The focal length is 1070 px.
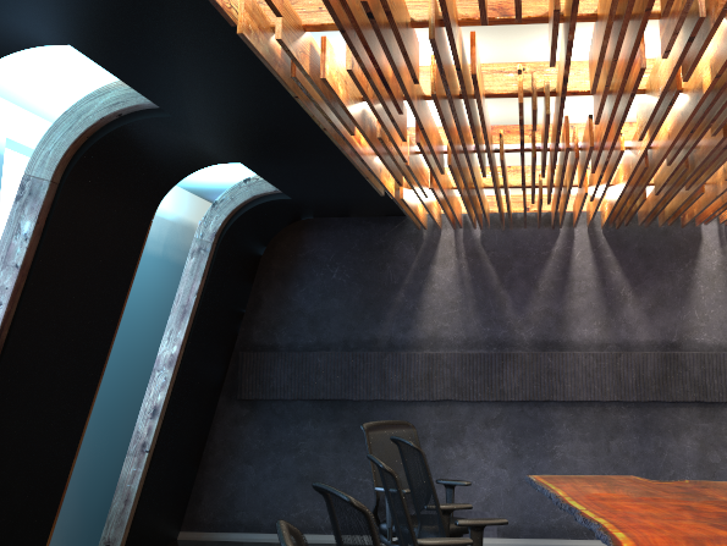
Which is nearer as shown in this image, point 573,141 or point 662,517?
point 662,517

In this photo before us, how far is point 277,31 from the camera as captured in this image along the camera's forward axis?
4.26m

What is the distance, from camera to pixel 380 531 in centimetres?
793

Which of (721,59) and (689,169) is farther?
(689,169)

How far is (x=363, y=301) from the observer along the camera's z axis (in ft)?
35.8

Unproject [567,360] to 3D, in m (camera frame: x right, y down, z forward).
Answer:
(1.95, 0.82, 10.56)

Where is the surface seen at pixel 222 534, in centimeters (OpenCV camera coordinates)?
(-133, 243, 1094)

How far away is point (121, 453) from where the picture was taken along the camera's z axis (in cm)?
1080

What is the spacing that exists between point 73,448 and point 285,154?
245 cm

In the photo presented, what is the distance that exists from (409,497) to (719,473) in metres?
3.61

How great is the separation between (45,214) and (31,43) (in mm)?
1706

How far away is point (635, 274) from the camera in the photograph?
34.6 ft

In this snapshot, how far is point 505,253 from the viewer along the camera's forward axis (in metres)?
10.7

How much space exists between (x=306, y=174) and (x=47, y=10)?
402 centimetres

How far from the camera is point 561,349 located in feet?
34.8

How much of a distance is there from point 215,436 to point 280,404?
2.31 feet

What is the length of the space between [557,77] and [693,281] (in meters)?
5.49

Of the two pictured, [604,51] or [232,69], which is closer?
[604,51]

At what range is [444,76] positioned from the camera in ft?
16.0

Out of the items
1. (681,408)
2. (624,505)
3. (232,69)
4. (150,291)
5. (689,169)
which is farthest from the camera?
(150,291)

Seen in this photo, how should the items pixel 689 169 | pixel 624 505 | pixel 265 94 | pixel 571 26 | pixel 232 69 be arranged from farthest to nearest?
pixel 689 169 → pixel 624 505 → pixel 265 94 → pixel 232 69 → pixel 571 26

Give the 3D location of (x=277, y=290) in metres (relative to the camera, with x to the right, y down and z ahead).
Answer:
(-0.86, 0.15, 11.05)

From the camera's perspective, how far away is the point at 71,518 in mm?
9702
